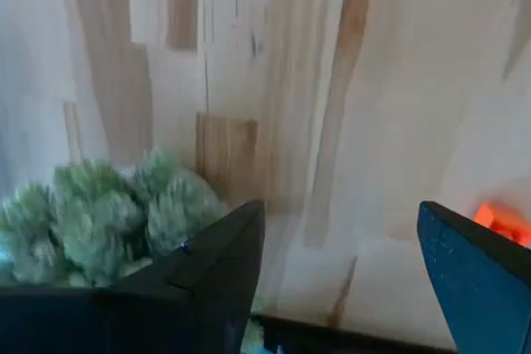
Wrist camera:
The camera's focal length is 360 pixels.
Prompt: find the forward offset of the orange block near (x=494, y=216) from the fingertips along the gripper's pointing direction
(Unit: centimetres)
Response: 13.1 centimetres more.

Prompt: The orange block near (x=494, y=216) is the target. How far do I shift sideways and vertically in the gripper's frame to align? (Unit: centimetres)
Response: The sideways and vertical offset from the gripper's axis to the orange block near (x=494, y=216) is 11.8 centimetres to the right and 7.3 centimetres down.

